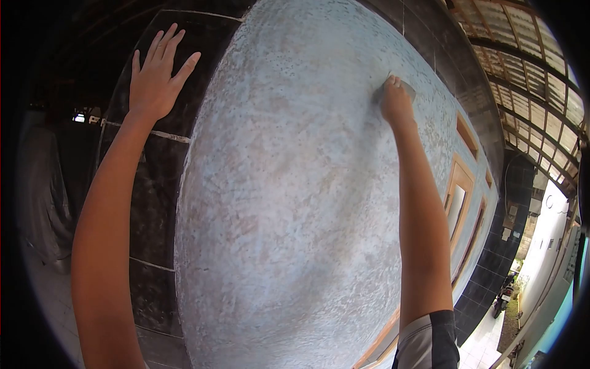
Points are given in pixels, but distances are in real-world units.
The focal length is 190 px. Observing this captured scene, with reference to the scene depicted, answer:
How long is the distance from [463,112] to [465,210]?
0.557m

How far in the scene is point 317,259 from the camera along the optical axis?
1.357 feet

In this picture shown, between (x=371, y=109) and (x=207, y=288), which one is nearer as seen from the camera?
(x=207, y=288)

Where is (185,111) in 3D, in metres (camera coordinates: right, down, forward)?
(-0.194, -0.125, 0.242)

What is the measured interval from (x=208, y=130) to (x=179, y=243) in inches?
8.18

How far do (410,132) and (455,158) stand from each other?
1.870 ft

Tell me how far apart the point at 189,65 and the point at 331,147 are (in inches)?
11.83

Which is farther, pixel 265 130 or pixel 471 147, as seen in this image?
pixel 471 147

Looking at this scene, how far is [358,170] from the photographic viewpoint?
0.404 metres

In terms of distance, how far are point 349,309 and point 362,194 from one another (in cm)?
38.9

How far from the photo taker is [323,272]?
0.430 metres

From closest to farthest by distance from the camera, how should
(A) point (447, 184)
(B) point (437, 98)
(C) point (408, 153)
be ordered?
(C) point (408, 153) → (B) point (437, 98) → (A) point (447, 184)

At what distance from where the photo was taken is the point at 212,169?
0.284 meters

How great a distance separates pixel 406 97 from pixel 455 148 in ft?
1.712

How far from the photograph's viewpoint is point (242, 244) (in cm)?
33.2

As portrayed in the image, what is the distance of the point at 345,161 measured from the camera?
0.384 m

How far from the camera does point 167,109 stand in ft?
0.699

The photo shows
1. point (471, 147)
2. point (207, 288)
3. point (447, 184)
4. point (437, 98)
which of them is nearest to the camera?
point (207, 288)

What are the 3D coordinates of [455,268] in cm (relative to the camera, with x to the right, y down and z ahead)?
(114.5, 60.5, 99.8)

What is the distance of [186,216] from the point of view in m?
0.278

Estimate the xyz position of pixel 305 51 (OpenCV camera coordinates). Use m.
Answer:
(0.000, -0.264, 0.294)

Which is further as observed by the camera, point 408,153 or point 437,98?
point 437,98

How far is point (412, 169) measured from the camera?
0.267m
